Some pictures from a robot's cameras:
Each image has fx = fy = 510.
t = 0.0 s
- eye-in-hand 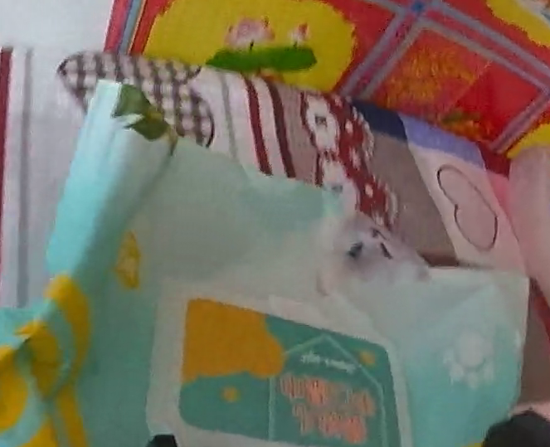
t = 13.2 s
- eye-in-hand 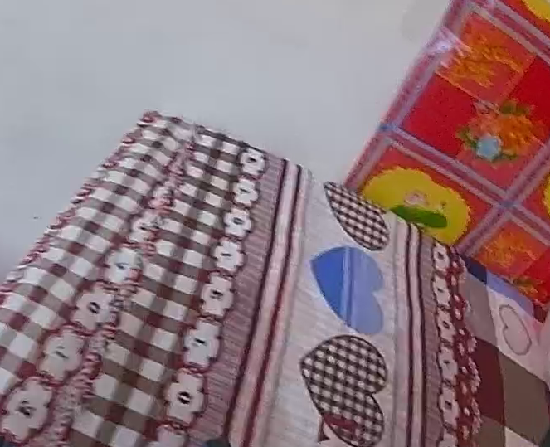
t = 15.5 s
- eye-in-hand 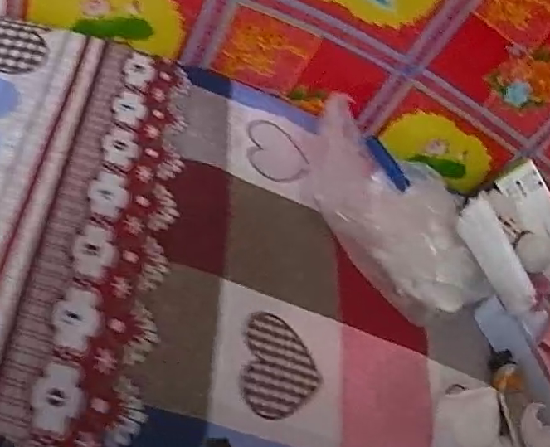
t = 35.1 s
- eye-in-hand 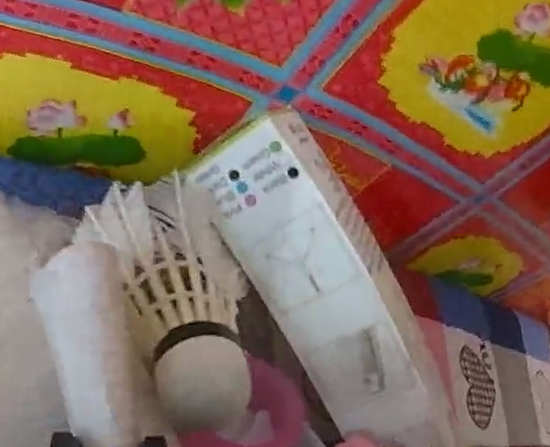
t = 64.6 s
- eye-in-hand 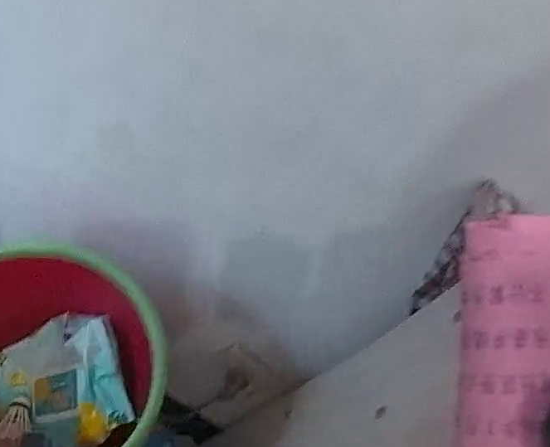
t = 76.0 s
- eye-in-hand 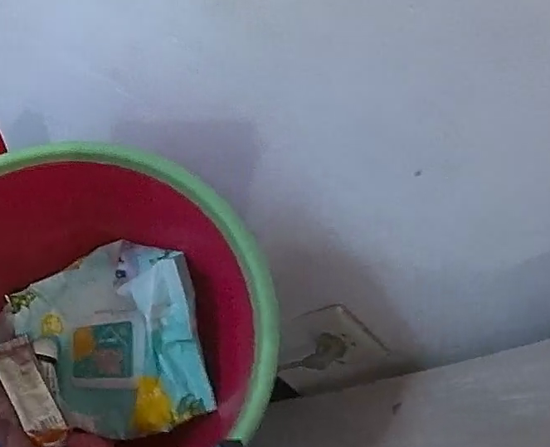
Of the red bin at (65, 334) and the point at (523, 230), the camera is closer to the point at (523, 230).
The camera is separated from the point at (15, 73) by 449 mm.
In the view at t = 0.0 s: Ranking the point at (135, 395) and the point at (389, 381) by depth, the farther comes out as the point at (389, 381).
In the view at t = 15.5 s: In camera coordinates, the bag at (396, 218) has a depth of 335 mm.
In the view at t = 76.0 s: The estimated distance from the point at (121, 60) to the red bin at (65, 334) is 239 mm.
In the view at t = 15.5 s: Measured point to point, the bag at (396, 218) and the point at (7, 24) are 297 mm apart.
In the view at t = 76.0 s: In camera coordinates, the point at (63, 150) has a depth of 304 mm.
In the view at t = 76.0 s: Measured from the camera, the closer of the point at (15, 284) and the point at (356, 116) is the point at (356, 116).
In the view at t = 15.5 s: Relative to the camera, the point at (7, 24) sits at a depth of 309 mm.
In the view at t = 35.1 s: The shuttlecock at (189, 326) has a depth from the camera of 134 mm.
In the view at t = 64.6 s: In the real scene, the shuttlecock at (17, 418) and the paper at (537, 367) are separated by 540 mm, point to point.
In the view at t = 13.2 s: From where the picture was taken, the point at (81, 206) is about 342 mm away.
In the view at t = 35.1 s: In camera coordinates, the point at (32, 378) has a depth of 139 mm.
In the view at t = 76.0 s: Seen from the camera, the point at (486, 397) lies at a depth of 370 mm.
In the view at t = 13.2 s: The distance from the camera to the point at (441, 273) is 470 mm.
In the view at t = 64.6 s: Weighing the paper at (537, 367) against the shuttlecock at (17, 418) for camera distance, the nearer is the paper.
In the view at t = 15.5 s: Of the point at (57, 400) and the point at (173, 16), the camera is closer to the point at (57, 400).
